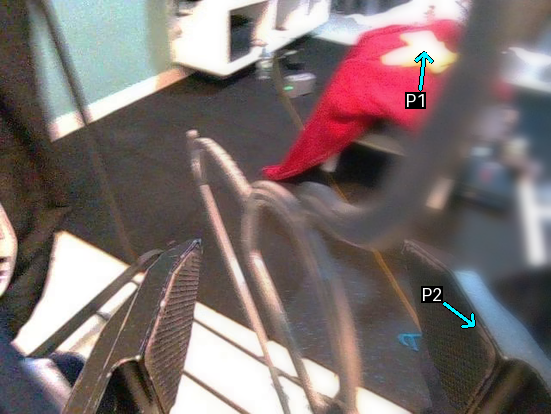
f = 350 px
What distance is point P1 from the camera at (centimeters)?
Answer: 115.3
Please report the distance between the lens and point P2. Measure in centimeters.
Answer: 7.3
